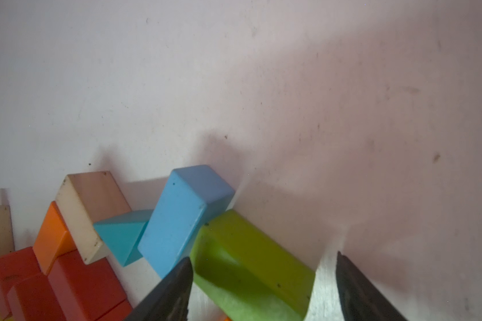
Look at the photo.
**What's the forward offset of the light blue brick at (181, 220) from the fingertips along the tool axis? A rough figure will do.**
Around 17 mm.

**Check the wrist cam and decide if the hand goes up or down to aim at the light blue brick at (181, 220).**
Up.

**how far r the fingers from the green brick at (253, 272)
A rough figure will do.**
Around 8 mm.

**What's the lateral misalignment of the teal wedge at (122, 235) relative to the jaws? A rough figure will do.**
Left by 94 mm.

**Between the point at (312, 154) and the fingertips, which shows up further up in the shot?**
The point at (312, 154).

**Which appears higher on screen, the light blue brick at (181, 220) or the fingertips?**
The light blue brick at (181, 220).

